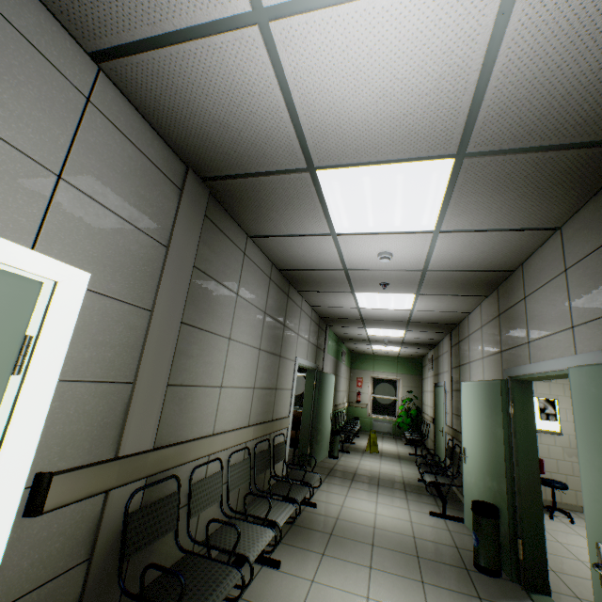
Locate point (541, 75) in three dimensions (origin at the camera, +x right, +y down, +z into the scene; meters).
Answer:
(1.15, -1.08, 1.44)

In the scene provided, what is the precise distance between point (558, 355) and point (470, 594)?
2.42 metres

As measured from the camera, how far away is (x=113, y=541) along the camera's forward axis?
1.83 metres

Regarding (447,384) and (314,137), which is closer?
(314,137)

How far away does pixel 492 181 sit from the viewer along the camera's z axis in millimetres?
2156

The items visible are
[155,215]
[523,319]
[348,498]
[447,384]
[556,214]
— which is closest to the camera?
[155,215]

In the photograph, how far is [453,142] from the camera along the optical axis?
6.14ft

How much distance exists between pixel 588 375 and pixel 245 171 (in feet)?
8.85

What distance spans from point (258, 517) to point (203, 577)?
0.98m

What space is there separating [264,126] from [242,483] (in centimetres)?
343

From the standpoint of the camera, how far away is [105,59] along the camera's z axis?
1624 millimetres

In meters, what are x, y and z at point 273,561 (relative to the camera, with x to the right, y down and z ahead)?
(-0.27, 2.54, 2.94)

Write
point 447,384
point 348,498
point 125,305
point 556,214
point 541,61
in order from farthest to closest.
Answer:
point 447,384
point 348,498
point 556,214
point 125,305
point 541,61

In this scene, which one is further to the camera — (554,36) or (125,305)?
(125,305)

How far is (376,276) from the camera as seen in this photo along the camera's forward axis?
4188 mm

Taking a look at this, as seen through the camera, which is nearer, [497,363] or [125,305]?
[125,305]

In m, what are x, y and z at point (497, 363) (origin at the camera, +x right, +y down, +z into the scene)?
(2.63, 0.84, 4.04)

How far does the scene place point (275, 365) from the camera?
4.46m

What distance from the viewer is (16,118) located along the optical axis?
1.32 meters

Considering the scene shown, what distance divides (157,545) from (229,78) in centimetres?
317

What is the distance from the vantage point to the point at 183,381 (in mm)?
2471

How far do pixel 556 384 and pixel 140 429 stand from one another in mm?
7795

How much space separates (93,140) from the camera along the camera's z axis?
1660 millimetres
